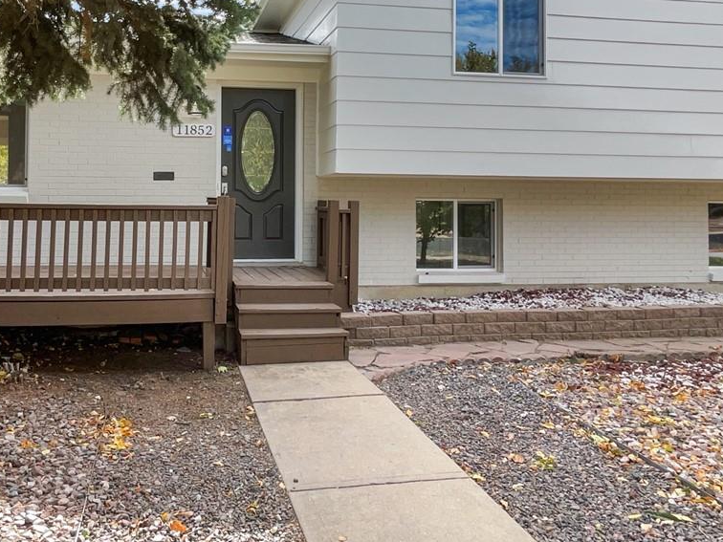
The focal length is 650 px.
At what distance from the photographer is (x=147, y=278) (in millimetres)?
5348

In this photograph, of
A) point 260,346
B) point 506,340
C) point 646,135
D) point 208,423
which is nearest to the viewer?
point 208,423

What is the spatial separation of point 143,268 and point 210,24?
7.33ft

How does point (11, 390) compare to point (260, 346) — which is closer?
point (11, 390)

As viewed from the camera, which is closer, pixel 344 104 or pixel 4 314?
pixel 4 314

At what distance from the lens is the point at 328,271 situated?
6294mm

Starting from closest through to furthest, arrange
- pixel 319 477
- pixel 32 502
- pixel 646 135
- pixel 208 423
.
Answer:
pixel 32 502 → pixel 319 477 → pixel 208 423 → pixel 646 135

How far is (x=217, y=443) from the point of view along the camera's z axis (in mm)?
3981

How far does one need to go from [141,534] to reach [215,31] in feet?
10.5

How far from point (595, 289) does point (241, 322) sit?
4836 mm

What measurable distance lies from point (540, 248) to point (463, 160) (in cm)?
182

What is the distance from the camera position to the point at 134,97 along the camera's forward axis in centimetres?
454

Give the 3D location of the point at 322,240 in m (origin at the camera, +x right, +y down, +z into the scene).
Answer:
(-0.47, -0.36, 6.96)

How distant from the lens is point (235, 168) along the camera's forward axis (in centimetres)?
796

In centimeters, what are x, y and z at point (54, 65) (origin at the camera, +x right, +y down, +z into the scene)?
(-229, -153, 438)

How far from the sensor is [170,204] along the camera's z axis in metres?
7.36

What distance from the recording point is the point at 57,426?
13.2 ft

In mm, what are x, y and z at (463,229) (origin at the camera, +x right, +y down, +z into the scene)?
(1184, -577, 8540)

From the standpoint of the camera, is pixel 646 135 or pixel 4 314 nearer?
pixel 4 314

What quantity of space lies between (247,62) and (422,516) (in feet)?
19.1

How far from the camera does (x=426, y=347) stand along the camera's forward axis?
647 cm

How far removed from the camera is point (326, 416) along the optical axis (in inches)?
178

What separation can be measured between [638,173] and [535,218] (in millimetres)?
1233
